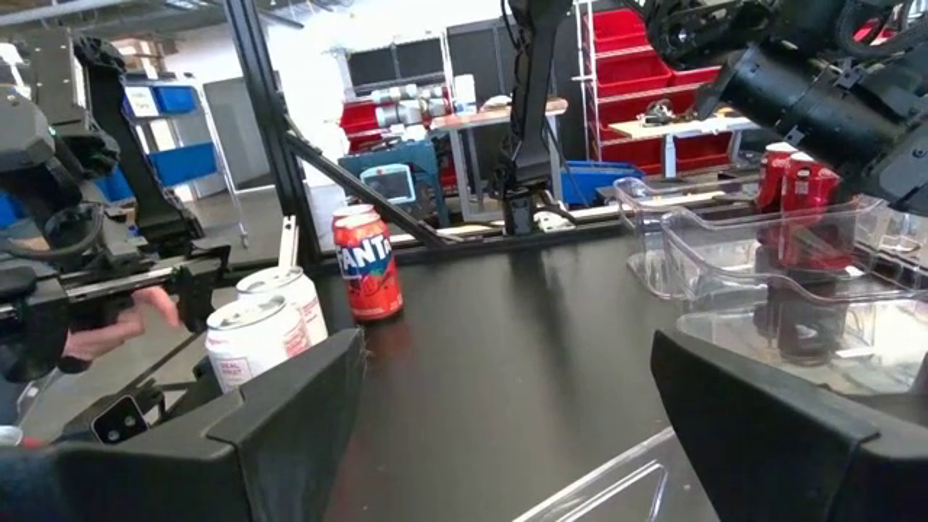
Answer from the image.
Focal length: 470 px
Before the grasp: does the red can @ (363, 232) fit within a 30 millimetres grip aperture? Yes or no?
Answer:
No
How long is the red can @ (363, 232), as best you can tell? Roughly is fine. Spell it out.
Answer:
One hundred twenty-five millimetres
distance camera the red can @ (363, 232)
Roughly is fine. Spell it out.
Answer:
Five hundred thirty-seven millimetres
